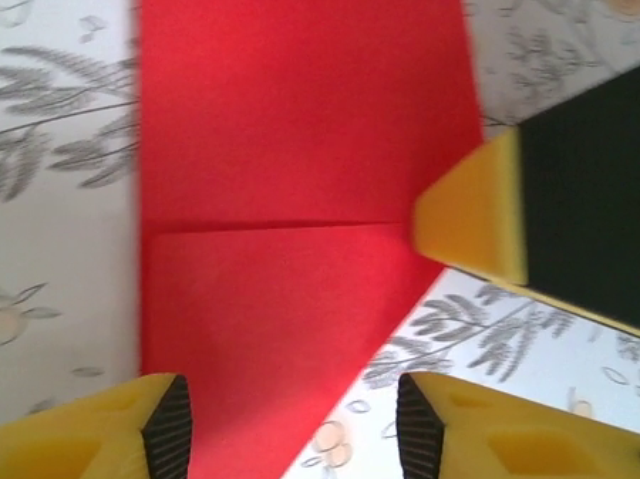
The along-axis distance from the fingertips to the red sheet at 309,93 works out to 8 centimetres.
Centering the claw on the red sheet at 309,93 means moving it 1 centimetre right and 3 centimetres up.
